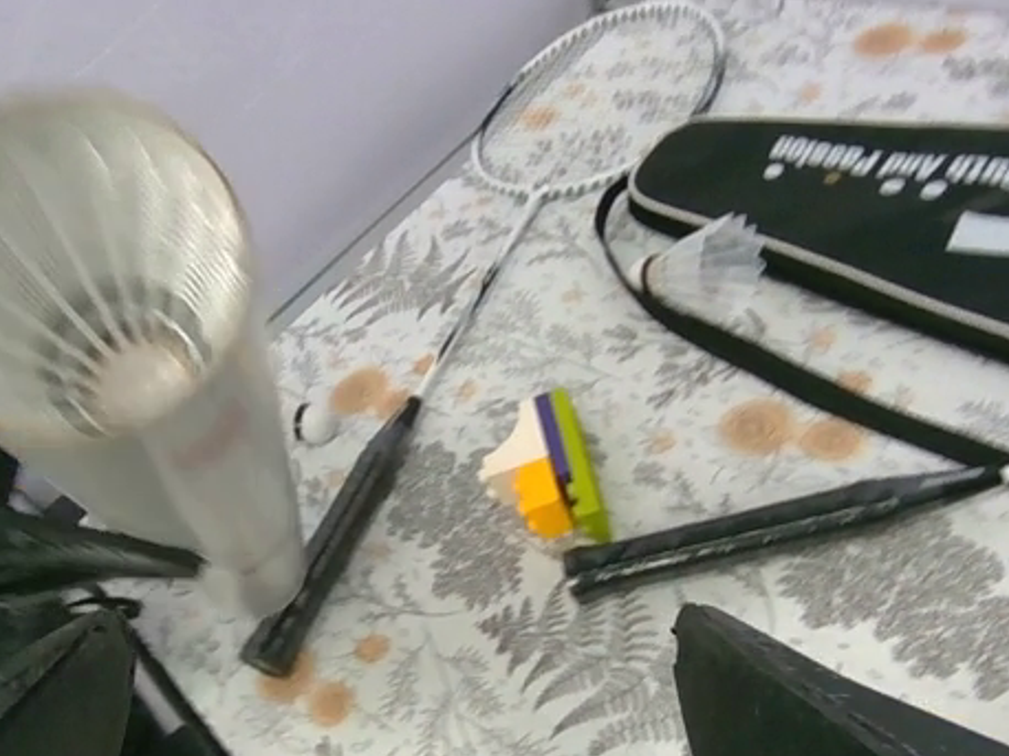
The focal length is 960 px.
Q1. To slip past the shuttlecock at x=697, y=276 without contact, should the gripper travel along the right or left part of the frame?
a) left
b) right
A1. a)

Q2. Which way should the shuttlecock slide to get farther from the centre of the photo, right or left?
a) left
b) right
A2. b)

